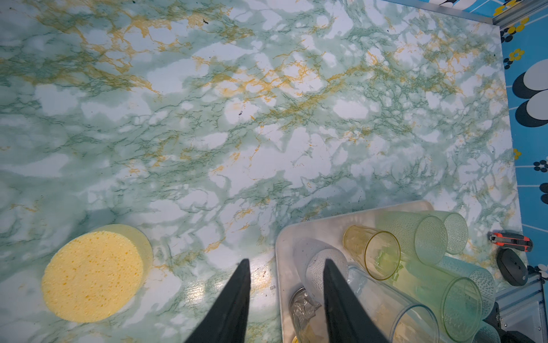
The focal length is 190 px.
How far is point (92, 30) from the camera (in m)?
0.281
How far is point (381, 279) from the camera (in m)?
0.308
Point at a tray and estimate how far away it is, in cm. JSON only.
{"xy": [326, 229], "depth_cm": 37.0}
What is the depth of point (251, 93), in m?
0.346
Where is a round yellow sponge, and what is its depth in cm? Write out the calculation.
Location: (96, 272)
Edges: (70, 241), (125, 304)
Span in the image = sqrt((125 - 70)^2 + (304 - 241)^2) = 84 px
Physical span: about 9.9 cm
Distance = focal length * physical span / span in the image = 190 * 9.9 / 84 = 22.4 cm
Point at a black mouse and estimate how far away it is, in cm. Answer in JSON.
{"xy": [512, 268], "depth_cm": 49.6}
